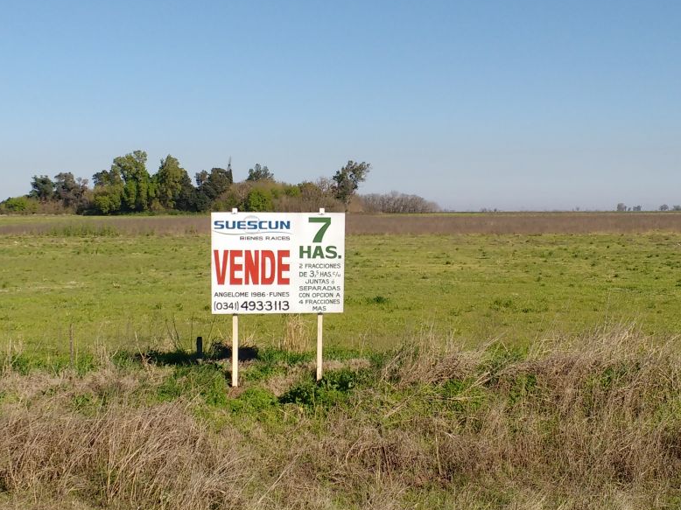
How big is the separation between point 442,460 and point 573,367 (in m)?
2.54

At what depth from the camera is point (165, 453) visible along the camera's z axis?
7849 mm

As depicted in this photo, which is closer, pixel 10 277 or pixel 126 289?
pixel 126 289

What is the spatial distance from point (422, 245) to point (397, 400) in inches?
1665

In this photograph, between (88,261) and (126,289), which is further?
(88,261)

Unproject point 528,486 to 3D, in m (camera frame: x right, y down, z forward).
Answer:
(1.94, 2.40, 7.92)

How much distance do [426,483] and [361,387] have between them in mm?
2023

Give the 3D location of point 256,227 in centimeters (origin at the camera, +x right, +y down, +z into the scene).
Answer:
(-115, -37, 1048)

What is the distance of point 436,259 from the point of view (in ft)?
129

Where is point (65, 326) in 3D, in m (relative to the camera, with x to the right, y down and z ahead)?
(-6.15, 1.61, 17.17)

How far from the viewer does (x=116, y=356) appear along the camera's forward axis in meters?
11.7

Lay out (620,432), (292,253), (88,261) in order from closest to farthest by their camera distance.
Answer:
(620,432)
(292,253)
(88,261)

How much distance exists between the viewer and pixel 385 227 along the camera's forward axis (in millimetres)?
74245

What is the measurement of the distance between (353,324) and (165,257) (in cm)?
2539

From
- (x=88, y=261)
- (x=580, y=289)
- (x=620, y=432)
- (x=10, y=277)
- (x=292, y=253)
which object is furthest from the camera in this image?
(x=88, y=261)

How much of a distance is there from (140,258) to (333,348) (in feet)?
97.3

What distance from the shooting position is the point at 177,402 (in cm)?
925

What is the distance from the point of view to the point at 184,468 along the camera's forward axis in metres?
7.73

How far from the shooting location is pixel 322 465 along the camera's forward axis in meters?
8.38

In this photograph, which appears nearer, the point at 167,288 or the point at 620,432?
the point at 620,432

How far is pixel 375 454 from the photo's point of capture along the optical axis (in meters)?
8.46

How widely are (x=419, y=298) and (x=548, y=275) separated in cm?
972

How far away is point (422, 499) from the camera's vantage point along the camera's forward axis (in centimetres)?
769
